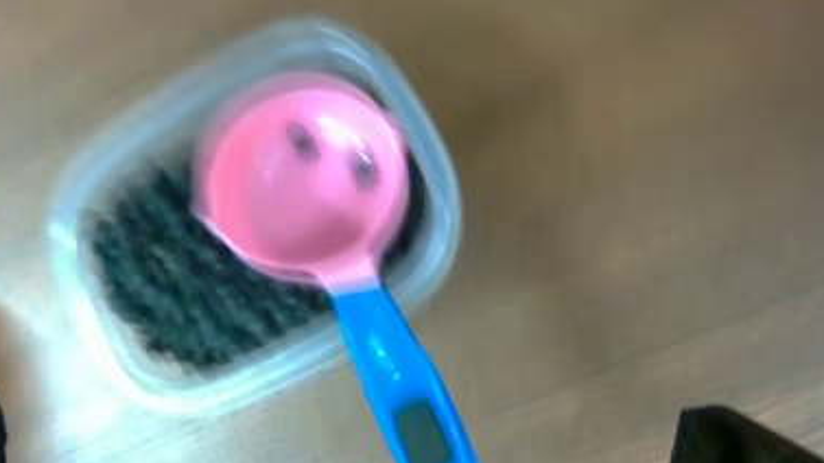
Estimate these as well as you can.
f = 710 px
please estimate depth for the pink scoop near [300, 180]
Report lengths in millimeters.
Roughly 251mm from the viewpoint.
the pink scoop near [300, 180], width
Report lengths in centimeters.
I'd put it at 7.7cm.
